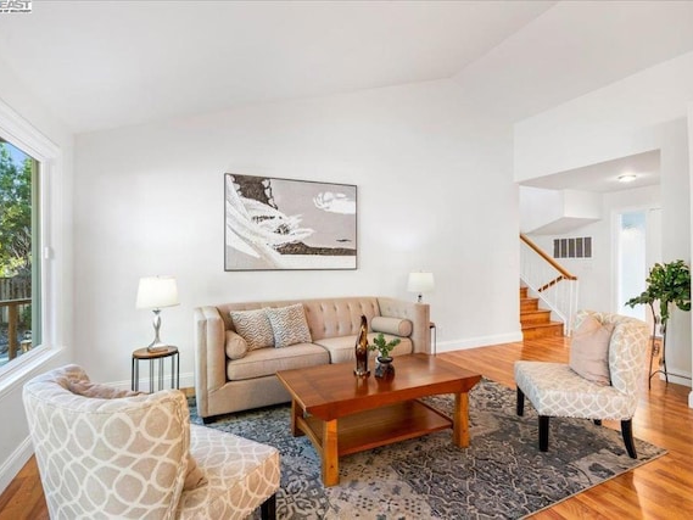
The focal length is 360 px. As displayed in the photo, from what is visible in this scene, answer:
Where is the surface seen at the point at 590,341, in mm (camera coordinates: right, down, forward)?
(1668, 559, 2476)

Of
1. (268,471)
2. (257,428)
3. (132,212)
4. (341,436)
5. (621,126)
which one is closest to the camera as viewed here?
(268,471)

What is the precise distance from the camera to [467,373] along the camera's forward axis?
255cm

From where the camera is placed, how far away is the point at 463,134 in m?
5.05

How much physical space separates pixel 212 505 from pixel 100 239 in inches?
113

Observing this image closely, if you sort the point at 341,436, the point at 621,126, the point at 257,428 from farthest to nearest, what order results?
the point at 621,126, the point at 257,428, the point at 341,436

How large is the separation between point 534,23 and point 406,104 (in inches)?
61.2

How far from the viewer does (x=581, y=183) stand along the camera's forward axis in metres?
5.34

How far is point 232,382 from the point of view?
289 centimetres

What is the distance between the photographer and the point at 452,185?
5.00 m

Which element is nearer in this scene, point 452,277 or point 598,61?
point 598,61

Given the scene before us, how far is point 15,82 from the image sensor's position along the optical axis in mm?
2129

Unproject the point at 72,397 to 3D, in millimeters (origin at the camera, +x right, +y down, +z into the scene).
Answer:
(-855, 429, 1111)

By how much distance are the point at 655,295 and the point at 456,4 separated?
3.32 meters

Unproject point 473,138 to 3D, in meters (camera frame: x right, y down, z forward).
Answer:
(1.80, -1.73, 5.12)

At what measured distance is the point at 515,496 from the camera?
1933 millimetres

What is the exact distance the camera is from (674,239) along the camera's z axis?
12.2 feet

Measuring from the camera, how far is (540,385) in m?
2.38

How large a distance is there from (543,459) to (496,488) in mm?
499

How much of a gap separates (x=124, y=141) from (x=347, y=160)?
2.31 meters

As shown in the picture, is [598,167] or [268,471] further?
[598,167]

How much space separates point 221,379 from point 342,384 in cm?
110

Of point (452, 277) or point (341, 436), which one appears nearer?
point (341, 436)
